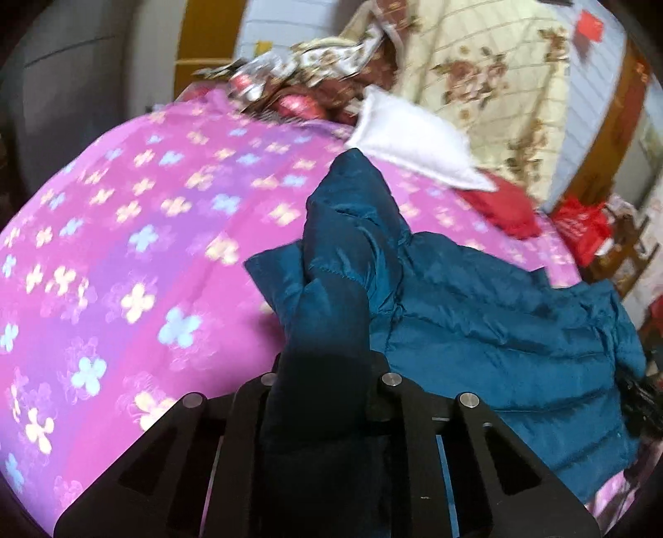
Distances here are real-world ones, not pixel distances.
* **line length the point at (x=484, y=162) to the point at (x=154, y=107):** 1690 mm
* **range to the point at (x=154, y=107):** 948 mm
* **camera-to-point at (x=166, y=237) distance:** 255 mm
* **the point at (x=397, y=181) ↔ the point at (x=166, y=237) distance:** 465 mm
* **nearer to lens (the point at (x=484, y=162) / the point at (x=162, y=347)):** the point at (x=162, y=347)
* **the point at (x=397, y=181) depth value:** 525 mm
* **the point at (x=313, y=76) camera range:** 650 mm
